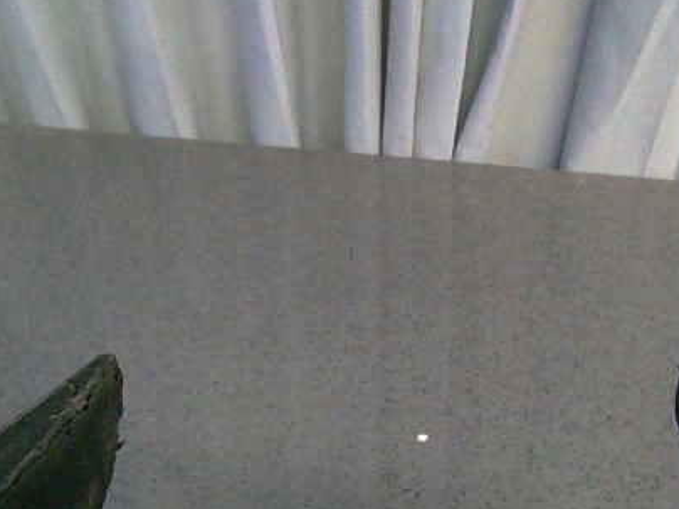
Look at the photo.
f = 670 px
**Question:** How far does the camera sit from the spot at x=444, y=279? Answer in a sentence.
**Answer:** The distance from the camera to the spot at x=444, y=279 is 50.3 cm.

**Question:** How far away from the viewer does the spot at x=323, y=217 sit? Answer in a sentence.
**Answer:** The depth of the spot at x=323, y=217 is 58.3 cm.

**Question:** How far off is the spot at x=14, y=128 from whoever took this picture? Answer in a sentence.
**Answer:** From the lens, the spot at x=14, y=128 is about 76.1 cm away.

**Question:** From the viewpoint of this shot, is the spot at x=274, y=168 under 50 cm away? Yes or no?
**Answer:** No.

**Question:** Estimate depth: the spot at x=142, y=395. Answer in a sentence.
**Answer:** From the lens, the spot at x=142, y=395 is about 41.6 cm away.

**Question:** How far off is the spot at x=555, y=451 from whoever took this picture? Answer in a sentence.
**Answer:** The spot at x=555, y=451 sits 37.0 cm from the camera.

**Question:** how about the spot at x=9, y=143, is it farther than 200 cm from the camera
Yes or no?
**Answer:** No.

